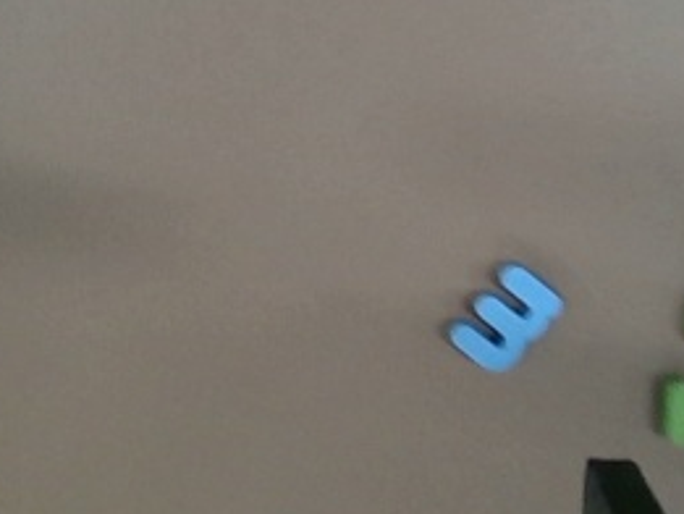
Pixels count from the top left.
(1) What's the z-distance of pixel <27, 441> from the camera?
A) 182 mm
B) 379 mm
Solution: B
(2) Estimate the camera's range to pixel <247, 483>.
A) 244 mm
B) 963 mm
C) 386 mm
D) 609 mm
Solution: C
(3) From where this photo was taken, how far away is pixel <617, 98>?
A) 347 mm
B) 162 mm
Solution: A
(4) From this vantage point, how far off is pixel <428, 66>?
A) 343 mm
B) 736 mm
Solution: A
